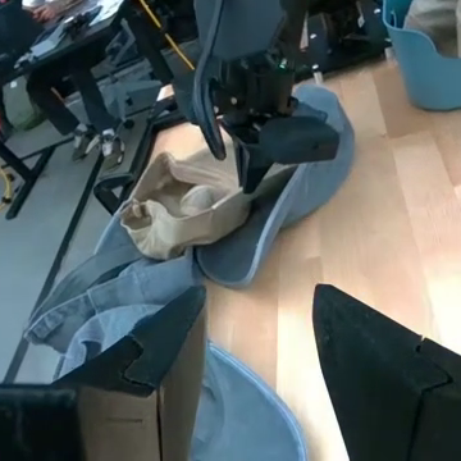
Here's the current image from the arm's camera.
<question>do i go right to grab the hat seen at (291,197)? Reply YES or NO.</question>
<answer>YES.</answer>
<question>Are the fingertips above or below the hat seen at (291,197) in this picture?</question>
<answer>Below.</answer>
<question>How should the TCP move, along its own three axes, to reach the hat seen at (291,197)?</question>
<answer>Right: 6.4 cm, then down: 5.8 cm, then forward: 32.9 cm.</answer>
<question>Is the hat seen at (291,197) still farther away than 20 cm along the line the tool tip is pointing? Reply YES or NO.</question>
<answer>YES.</answer>
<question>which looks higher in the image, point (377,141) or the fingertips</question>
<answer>Point (377,141).</answer>
